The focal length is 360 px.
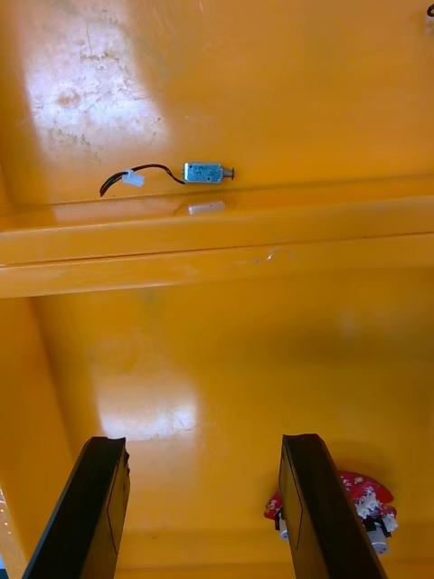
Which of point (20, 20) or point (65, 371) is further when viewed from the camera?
point (65, 371)

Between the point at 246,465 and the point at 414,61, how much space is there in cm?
27.6

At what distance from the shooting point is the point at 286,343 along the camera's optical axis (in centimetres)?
23.2

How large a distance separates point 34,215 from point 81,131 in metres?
0.05

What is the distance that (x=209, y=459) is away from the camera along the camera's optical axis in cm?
26.4

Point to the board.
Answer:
[361, 502]

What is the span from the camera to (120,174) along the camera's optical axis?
8.03 inches

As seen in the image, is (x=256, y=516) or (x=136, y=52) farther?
(x=256, y=516)

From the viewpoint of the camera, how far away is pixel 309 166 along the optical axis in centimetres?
19.9

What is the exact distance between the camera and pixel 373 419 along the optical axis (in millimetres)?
248

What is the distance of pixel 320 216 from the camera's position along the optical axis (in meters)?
0.15

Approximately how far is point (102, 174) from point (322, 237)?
0.13 meters

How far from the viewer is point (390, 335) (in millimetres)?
228

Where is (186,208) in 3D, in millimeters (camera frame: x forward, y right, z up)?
(177, -11, 36)

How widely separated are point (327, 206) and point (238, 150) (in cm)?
7.5

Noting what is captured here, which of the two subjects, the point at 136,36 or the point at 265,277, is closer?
the point at 265,277

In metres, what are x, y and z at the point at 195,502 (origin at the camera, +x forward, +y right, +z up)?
(0.277, -0.010, -0.174)

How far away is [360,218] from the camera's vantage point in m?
0.14
